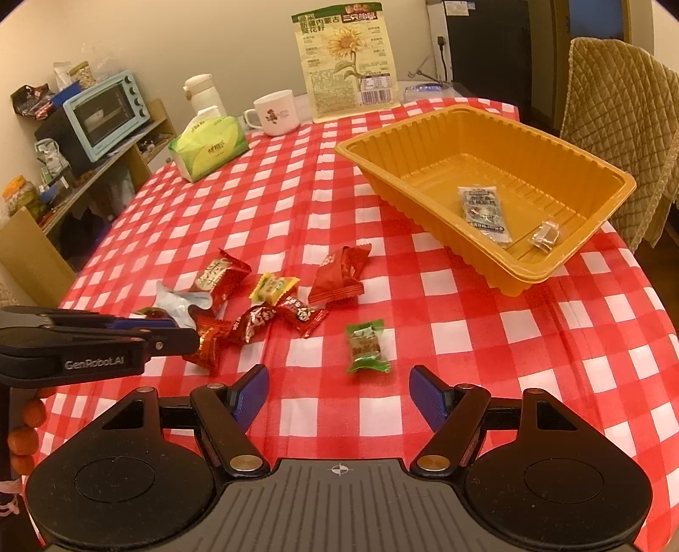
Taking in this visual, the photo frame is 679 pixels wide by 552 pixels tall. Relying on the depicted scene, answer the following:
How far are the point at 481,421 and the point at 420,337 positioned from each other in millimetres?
159

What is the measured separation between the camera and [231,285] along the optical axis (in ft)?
0.982

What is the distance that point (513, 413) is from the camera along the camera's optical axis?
77mm

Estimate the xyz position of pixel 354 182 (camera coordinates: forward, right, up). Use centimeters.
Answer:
(40.4, 1.9, 12.1)

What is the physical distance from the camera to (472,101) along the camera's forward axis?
1.853 feet

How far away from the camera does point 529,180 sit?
1.069 ft

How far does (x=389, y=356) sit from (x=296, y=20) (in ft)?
2.215

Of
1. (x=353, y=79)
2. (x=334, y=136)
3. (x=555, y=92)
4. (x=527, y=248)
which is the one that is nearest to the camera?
(x=527, y=248)

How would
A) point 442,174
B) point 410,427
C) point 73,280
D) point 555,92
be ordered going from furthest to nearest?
point 555,92
point 73,280
point 442,174
point 410,427

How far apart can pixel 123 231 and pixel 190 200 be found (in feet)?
0.550

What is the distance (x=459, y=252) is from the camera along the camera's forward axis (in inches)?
10.55

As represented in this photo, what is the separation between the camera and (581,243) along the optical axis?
0.174 meters

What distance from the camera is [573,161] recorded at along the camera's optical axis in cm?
26.1

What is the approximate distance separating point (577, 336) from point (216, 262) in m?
0.326

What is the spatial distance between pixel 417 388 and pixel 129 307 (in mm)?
357

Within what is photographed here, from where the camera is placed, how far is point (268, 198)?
1.396ft

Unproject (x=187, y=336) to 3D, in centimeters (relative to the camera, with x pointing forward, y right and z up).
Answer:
(19.9, -10.4, -4.1)

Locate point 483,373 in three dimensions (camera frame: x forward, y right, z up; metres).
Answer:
(0.198, 0.100, -0.066)

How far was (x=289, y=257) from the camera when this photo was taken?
0.316m

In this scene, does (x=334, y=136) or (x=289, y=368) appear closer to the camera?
(x=289, y=368)

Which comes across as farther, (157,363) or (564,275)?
(157,363)

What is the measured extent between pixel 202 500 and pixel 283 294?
0.235m
